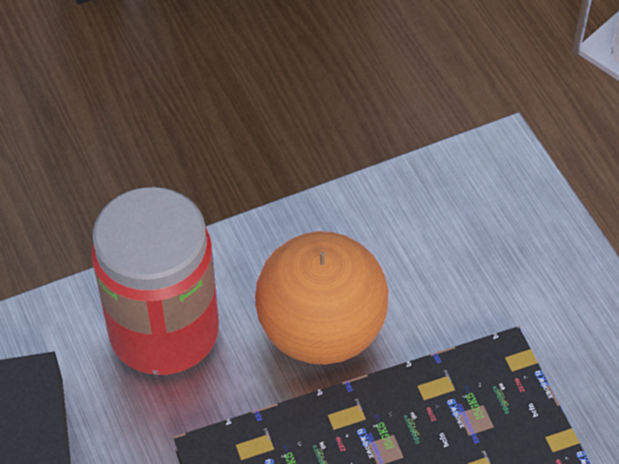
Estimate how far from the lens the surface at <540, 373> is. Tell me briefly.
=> Roughly 0.89 metres from the viewpoint.
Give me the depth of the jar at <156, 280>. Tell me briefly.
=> The camera is 0.82 metres from the jar at <156, 280>.
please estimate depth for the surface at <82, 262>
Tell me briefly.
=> I'd estimate 2.03 metres.
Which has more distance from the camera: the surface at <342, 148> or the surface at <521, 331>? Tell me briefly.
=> The surface at <342, 148> is further.
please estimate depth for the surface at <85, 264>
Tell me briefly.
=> Around 2.02 metres.
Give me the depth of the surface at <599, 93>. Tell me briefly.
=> 2.20 metres, roughly.
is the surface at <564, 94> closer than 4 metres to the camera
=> yes
